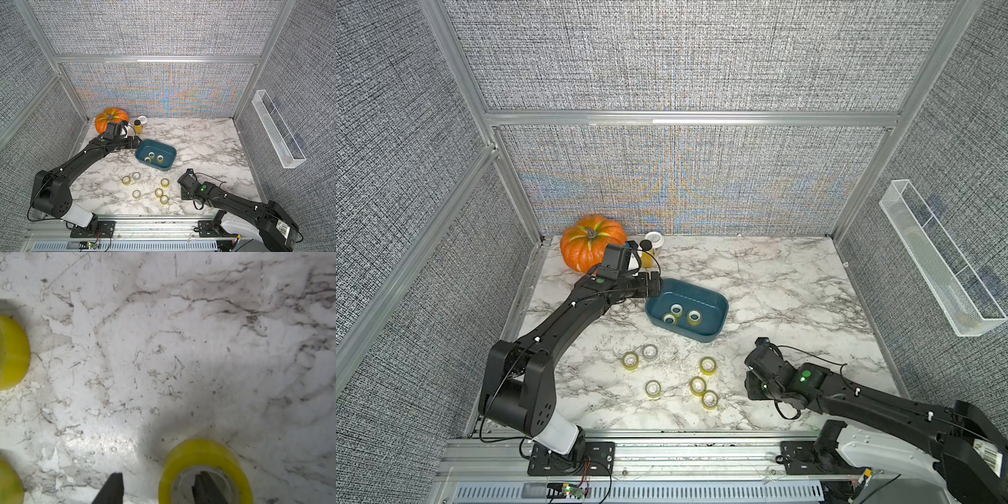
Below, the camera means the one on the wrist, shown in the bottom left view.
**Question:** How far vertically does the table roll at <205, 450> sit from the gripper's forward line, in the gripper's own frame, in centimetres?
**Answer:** up: 1.6

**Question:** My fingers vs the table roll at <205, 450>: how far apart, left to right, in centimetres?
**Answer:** right: 2.2

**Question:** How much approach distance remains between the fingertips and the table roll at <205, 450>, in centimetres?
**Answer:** 0.7

